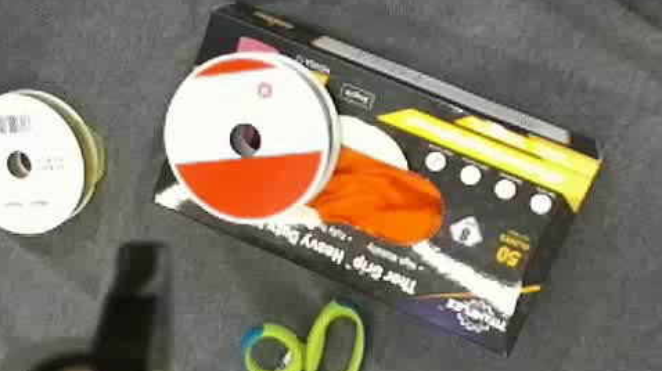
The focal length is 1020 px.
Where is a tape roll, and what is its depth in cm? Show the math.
Pixel: (254, 144)
Edge pixels: (166, 150), (336, 124)
Apparent span = √((336 - 166)² + (150 - 124)²) = 172 px
Actual span ≈ 10.6 cm
Depth = focal length × actual span / apparent span = 1020 × 10.6 / 172 = 62.9 cm
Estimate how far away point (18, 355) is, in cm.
79.1
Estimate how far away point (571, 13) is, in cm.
61.7
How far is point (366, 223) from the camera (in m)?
0.61
